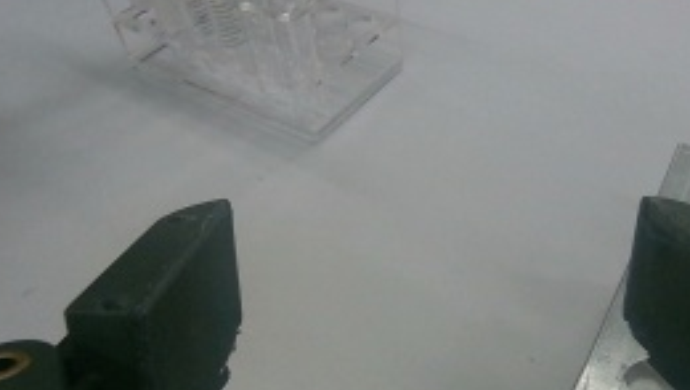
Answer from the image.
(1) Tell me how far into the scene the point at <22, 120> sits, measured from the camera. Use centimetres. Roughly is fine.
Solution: Roughly 35 cm
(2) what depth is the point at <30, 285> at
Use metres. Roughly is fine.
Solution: Roughly 0.26 m
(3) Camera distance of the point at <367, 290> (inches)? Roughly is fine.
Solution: Roughly 9 in
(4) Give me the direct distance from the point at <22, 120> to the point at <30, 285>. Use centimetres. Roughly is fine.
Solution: Roughly 13 cm
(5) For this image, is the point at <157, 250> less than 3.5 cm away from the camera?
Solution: No
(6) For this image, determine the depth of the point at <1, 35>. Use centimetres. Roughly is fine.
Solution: Roughly 43 cm
